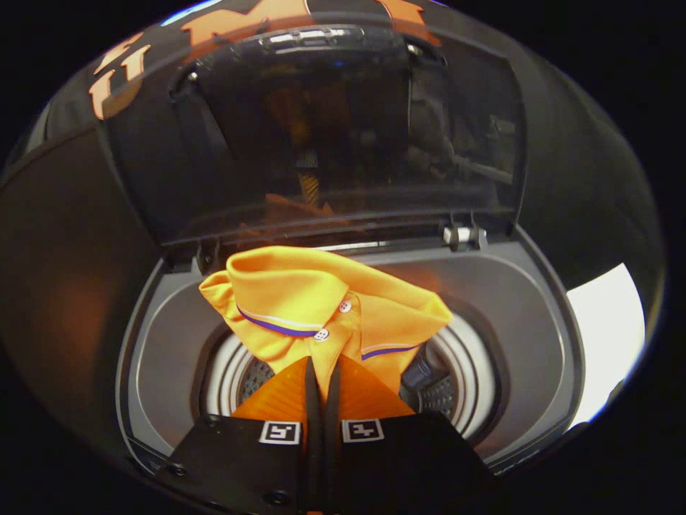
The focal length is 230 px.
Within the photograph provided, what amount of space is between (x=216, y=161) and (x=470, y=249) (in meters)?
0.269

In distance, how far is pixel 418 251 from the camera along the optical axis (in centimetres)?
21.9

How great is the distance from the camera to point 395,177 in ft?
0.682

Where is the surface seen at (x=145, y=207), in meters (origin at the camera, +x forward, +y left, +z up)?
(0.196, 0.228, 0.072)

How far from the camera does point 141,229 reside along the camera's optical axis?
7.92 inches

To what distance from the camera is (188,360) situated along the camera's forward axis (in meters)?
0.158

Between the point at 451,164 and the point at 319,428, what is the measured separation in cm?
25.7

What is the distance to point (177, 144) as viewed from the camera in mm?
170

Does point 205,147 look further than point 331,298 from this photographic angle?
Yes

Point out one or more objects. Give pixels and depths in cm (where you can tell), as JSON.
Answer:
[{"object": "glossy dark lid", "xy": [316, 136], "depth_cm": 18.7}, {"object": "grey washing machine", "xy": [524, 315]}, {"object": "soft yellow polo shirt", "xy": [316, 307]}]

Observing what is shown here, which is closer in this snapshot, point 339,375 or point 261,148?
point 339,375

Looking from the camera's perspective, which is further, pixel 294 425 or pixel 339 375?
pixel 339 375

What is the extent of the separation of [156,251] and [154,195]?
7.8cm

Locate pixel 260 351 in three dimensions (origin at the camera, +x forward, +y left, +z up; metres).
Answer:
(0.138, 0.054, -0.072)

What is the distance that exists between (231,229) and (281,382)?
7.07 inches

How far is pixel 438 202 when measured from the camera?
8.55 inches

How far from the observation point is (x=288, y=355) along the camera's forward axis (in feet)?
0.449

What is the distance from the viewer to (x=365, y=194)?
21.5 cm
